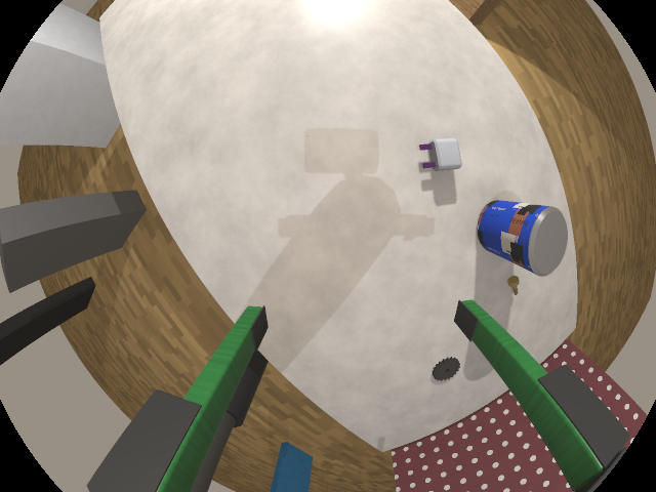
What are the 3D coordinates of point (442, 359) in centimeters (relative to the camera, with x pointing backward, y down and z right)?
(-30.9, 18.8, 19.0)

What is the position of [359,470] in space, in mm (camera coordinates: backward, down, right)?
(-1465, 2300, 320)

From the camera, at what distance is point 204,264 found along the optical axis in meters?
0.292

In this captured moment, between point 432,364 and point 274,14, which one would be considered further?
point 432,364

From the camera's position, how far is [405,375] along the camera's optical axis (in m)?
0.319

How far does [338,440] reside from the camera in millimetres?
1293

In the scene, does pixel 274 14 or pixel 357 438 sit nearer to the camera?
pixel 274 14

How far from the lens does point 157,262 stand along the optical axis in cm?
102.2

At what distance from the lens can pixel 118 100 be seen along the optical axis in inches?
9.17

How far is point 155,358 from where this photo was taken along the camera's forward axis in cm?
122.4

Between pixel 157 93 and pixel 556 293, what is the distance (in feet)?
2.637

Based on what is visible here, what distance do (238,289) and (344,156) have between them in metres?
0.227

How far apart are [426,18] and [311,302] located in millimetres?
459

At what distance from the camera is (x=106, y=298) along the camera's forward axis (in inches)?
45.16

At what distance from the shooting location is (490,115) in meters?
0.219

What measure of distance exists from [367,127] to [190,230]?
0.275 m

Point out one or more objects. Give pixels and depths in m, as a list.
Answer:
- can [524, 235]: 0.162 m
- gear [446, 369]: 0.304 m
- plug [443, 154]: 0.217 m
- bolt [514, 282]: 0.255 m

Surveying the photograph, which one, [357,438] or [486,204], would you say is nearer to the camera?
[486,204]
